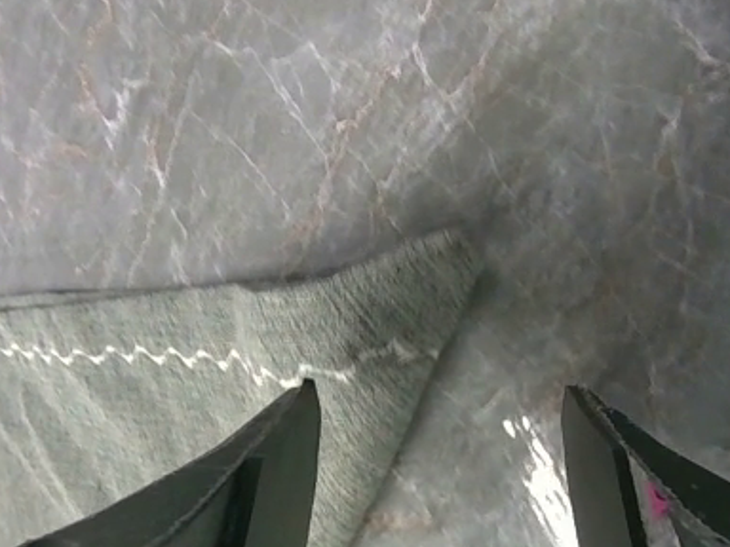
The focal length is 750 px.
What's the camera depth reading for pixel (407, 113), in cm? I'd say 17.2 cm.
What's the camera depth reading for pixel (312, 160), in cm? I'd say 19.7 cm.
What's the camera depth reading for pixel (221, 213), in cm? I'd say 22.9 cm.
What's the camera depth reading for pixel (183, 388), in cm? I'd say 26.0 cm.
